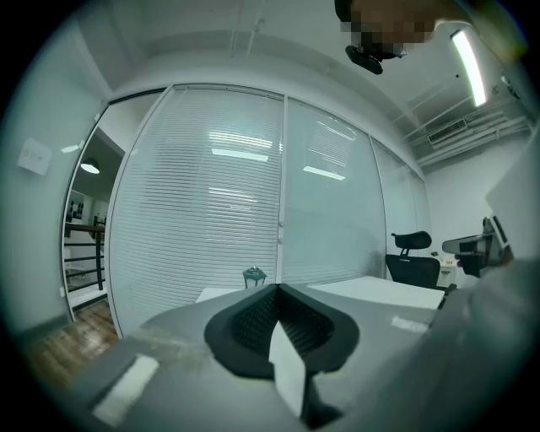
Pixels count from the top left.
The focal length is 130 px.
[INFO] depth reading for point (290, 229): 74.3 cm
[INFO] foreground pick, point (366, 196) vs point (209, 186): point (209, 186)
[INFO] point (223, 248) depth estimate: 63.4 cm
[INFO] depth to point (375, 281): 69.4 cm
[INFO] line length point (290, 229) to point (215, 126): 85.5 cm
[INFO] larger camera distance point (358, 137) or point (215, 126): point (358, 137)
